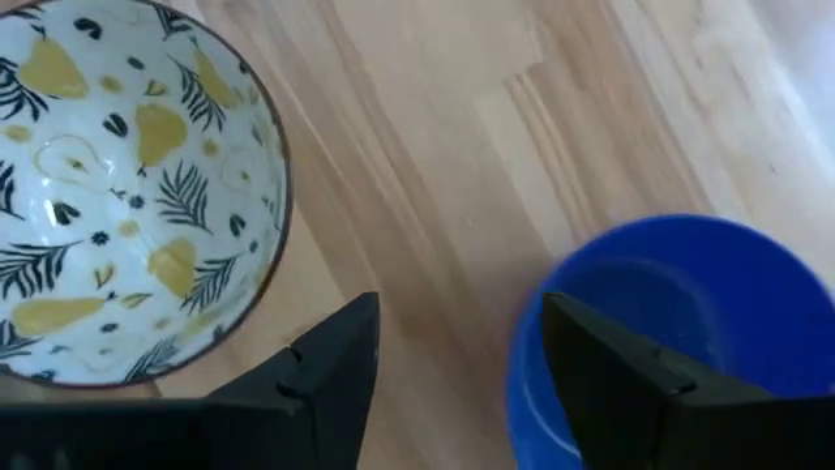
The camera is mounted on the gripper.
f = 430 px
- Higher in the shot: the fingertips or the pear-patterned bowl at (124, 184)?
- The pear-patterned bowl at (124, 184).
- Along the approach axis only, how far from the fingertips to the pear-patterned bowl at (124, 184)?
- 2.4 in.
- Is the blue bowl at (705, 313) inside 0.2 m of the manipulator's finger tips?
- Yes.
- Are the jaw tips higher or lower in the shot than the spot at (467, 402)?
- Higher.
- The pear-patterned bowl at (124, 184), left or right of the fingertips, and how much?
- Left by 4.9 in.
